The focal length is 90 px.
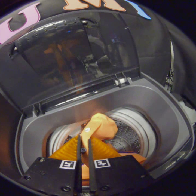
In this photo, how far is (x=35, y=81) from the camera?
0.225 meters

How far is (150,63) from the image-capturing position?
0.574m

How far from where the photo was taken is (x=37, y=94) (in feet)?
0.811

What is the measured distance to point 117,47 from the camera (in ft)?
0.696

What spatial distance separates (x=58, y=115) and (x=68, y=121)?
4.0cm

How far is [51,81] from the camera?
0.242m

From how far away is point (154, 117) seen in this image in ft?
0.644

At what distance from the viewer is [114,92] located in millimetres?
226

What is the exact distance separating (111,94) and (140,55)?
1.675 ft

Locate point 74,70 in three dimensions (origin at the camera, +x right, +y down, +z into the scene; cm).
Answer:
(-6.7, -9.2, 24.2)

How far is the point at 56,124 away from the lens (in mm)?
238

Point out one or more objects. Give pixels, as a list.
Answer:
- top-loading washing machine [154, 106]
- orange garment [99, 126]

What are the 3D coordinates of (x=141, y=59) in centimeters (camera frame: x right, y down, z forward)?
(31.9, -31.5, 52.6)
